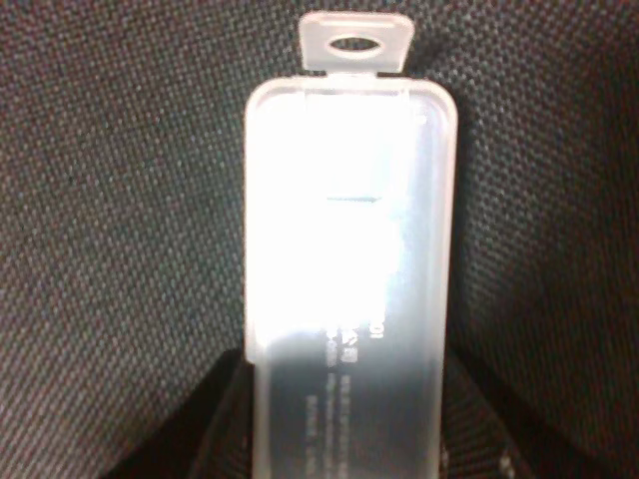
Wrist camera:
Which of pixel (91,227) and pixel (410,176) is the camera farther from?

pixel (91,227)

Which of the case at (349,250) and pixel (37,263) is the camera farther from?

pixel (37,263)

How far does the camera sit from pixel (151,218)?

0.128 metres

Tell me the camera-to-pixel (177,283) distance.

0.130 metres

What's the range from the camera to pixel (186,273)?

0.130 metres

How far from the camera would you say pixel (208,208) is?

0.127 metres

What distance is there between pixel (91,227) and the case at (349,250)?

0.059 metres

